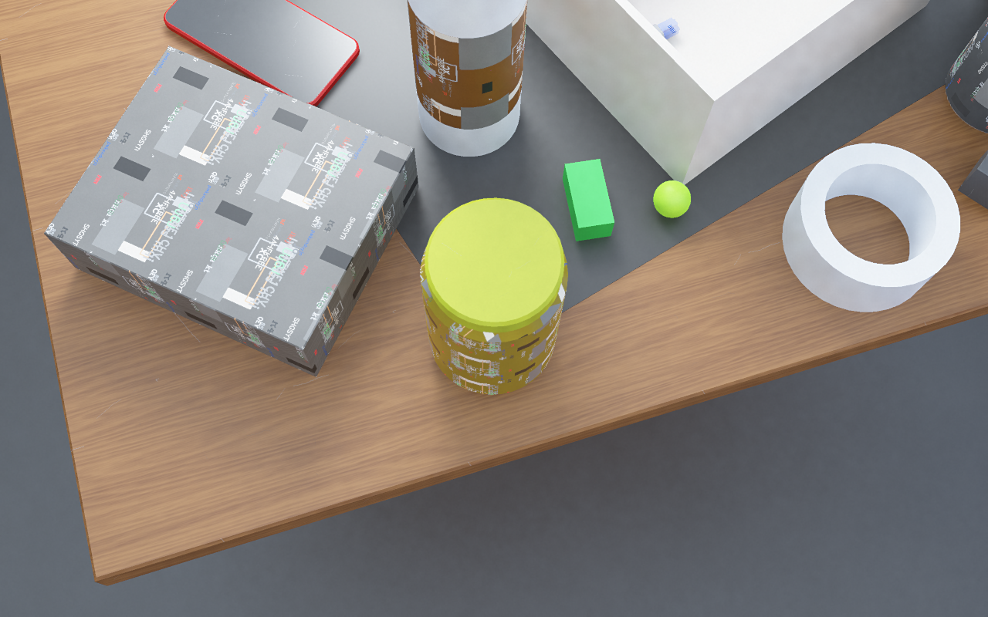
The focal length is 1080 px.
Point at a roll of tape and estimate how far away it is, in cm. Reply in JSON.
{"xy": [890, 188], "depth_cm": 76.8}
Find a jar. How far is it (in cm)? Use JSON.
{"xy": [493, 295], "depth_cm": 61.3}
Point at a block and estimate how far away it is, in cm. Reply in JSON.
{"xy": [588, 200], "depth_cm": 76.0}
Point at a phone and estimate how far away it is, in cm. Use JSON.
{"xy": [268, 42], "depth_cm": 81.9}
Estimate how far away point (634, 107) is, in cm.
77.4
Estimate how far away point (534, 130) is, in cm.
80.5
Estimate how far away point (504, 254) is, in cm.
62.1
